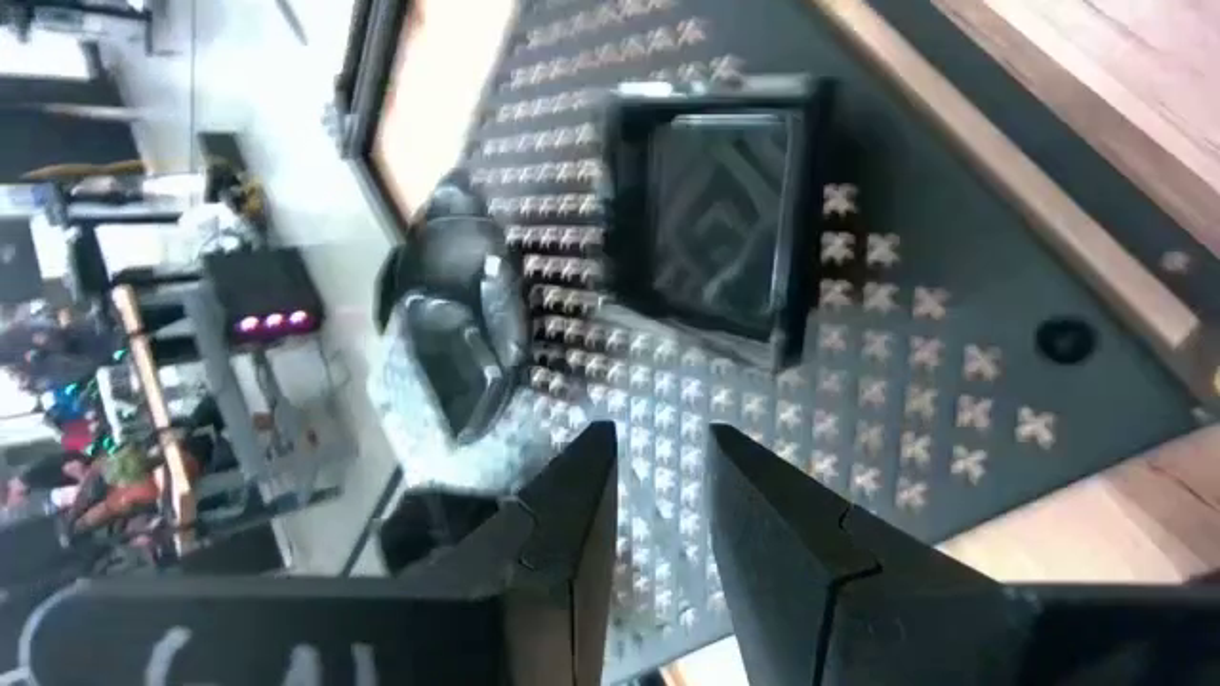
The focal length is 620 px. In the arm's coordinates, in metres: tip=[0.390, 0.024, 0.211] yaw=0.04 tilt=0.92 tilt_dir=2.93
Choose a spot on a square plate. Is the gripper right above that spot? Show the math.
Square plate: pixel (721, 216)
Going straight down, the gripper lands at: (870, 402)
Gap right in the image ≈ -0.031 m
Gap up in the image ≈ 0.045 m
Image right, in the arm's axes = (cos(yaw), sin(yaw)) = (cos(0.04), sin(0.04)) = (0.999, 0.040)
Image up, in the arm's axes = (-sin(yaw), cos(yaw)) = (-0.040, 0.999)
Move = gap right × image right + gap up × image up = -0.031 × (0.999, 0.040) + 0.045 × (-0.040, 0.999) = (-0.033, 0.044) m
Goal = tip + move = (0.390, 0.024) + (-0.033, 0.044) = (0.357, 0.068) m
Distance to move = √((-0.033)² + 0.044²) = 0.055 m
Lined up (within 0.02 m)? 0.055 ≥ 0.02, so no
